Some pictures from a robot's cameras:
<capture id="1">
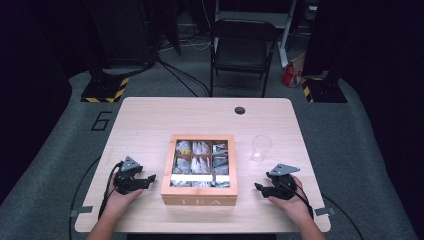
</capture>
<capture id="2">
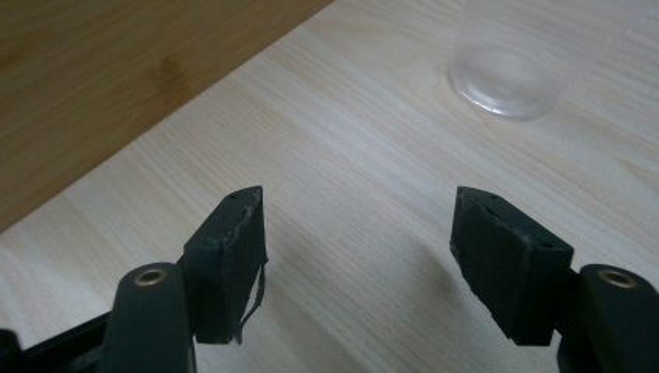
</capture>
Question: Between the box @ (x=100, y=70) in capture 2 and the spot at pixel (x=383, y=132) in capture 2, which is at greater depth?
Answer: The spot at pixel (x=383, y=132) in capture 2

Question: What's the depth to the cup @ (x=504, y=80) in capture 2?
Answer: About 12.8cm

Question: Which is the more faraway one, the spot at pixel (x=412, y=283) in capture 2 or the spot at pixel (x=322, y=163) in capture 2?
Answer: The spot at pixel (x=322, y=163) in capture 2

